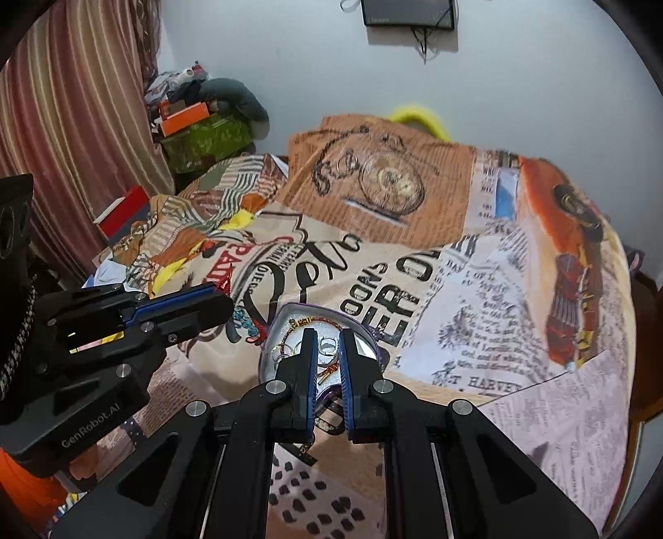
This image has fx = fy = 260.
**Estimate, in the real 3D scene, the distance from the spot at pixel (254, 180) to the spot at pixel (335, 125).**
About 46 centimeters apart.

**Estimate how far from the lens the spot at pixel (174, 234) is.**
That's 69 centimeters.

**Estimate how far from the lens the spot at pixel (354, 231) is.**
Around 42 centimeters.

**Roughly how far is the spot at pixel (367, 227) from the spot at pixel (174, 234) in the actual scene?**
They're about 59 centimeters apart.

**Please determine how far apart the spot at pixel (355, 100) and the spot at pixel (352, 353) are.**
They're about 136 centimeters apart.

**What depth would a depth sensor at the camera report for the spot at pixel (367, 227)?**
I'd estimate 42 centimeters.

